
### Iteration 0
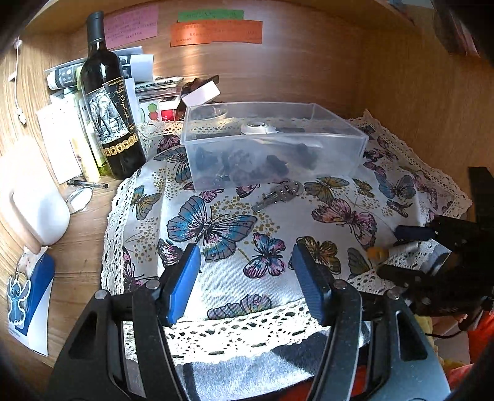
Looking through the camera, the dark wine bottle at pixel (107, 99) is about 0.18 meters away.
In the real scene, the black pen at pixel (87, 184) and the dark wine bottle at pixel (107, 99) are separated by 0.17 meters, point to point.

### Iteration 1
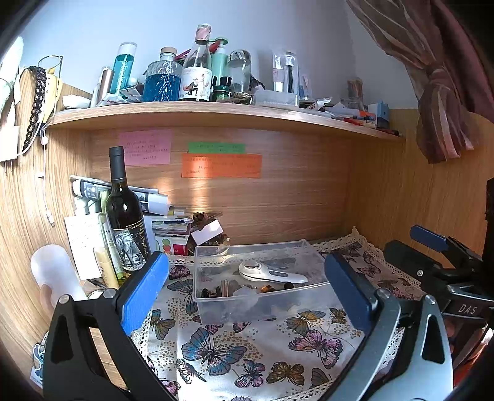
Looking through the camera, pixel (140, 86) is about 0.28 meters away.

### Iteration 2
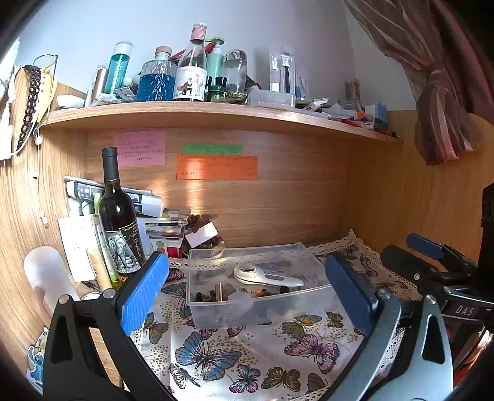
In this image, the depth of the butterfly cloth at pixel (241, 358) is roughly 0.20 meters.
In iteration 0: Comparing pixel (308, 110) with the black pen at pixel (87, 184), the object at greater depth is pixel (308, 110).
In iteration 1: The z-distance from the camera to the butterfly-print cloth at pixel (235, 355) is 0.21 meters.
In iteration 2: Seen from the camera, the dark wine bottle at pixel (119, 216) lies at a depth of 0.25 meters.
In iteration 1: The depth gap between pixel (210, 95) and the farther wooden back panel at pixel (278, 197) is 0.25 meters.
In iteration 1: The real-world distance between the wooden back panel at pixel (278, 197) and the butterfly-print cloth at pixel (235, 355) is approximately 0.41 meters.
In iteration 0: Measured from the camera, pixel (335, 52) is 0.36 meters away.
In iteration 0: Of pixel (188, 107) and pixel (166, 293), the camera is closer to pixel (166, 293).
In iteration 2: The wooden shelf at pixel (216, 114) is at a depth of 0.24 meters.
